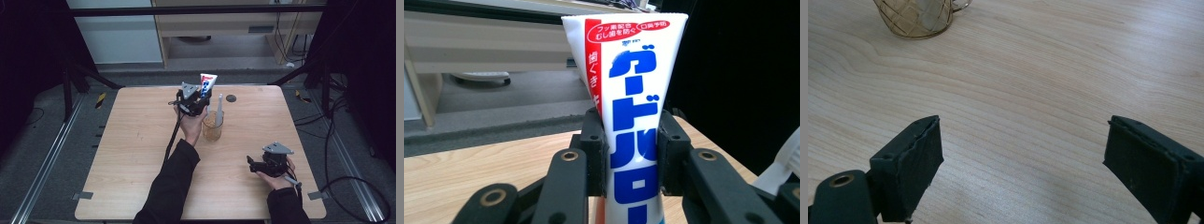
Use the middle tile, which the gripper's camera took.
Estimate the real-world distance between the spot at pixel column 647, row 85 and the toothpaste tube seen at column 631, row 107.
approximately 1.1 centimetres

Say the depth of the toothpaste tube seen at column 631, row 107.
approximately 8.4 centimetres

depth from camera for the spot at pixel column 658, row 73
approximately 8.5 centimetres

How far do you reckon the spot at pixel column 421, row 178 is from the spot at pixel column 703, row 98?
approximately 123.1 centimetres

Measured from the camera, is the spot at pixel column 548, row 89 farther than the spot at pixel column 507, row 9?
yep

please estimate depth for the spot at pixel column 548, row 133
approximately 124.7 centimetres

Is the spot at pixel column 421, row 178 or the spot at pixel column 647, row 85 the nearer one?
the spot at pixel column 647, row 85

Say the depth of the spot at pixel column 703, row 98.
approximately 117.7 centimetres

